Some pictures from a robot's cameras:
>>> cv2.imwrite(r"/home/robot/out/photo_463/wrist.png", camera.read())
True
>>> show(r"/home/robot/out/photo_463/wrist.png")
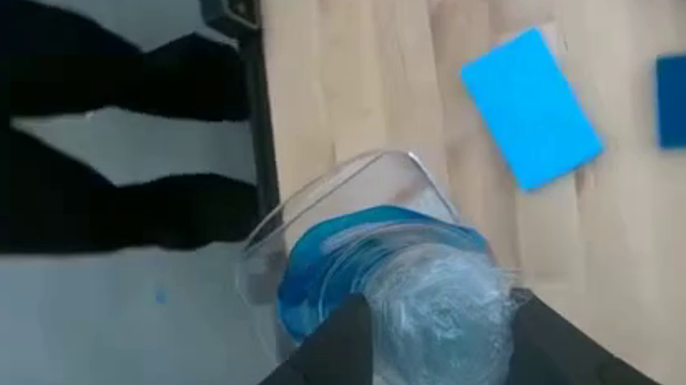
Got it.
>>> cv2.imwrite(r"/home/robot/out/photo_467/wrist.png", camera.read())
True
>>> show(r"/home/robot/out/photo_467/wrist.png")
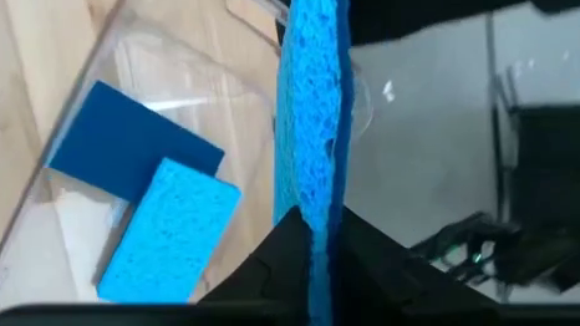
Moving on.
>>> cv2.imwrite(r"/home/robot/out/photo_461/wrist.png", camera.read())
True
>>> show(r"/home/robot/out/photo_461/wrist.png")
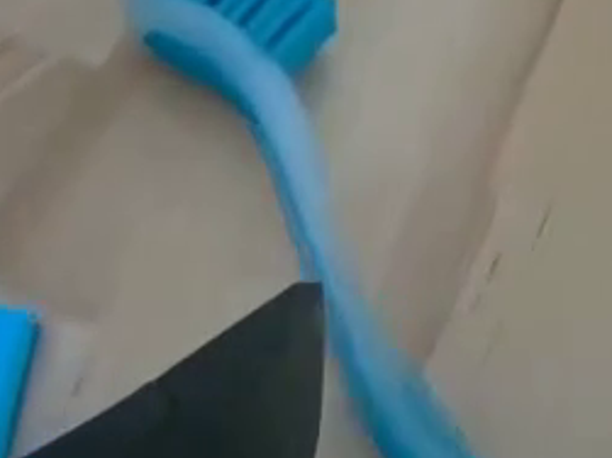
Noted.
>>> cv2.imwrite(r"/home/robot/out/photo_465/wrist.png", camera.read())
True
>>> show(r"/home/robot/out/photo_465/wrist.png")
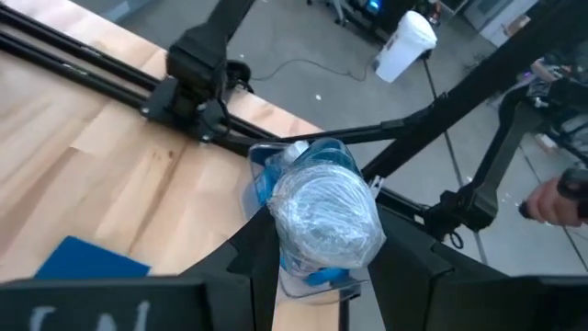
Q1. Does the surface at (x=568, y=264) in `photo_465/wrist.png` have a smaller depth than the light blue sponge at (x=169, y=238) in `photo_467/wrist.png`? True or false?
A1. false

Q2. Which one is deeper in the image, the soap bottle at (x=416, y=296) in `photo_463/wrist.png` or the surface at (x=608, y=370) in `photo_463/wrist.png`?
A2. soap bottle at (x=416, y=296) in `photo_463/wrist.png`

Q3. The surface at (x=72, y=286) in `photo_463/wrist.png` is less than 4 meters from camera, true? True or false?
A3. true

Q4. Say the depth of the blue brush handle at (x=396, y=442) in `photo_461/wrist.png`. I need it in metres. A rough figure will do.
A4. 0.20

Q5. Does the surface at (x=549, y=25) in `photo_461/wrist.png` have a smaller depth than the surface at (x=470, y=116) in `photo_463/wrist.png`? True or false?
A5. true

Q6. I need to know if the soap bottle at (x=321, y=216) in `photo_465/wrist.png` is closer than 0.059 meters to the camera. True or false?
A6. false

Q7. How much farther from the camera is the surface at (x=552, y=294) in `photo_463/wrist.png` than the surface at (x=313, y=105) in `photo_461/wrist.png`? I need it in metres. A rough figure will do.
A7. 0.12

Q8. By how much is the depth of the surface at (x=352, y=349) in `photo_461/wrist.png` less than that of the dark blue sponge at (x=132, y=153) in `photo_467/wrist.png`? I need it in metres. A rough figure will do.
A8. 0.06

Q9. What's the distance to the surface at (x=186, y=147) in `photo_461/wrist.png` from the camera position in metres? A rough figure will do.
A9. 0.26

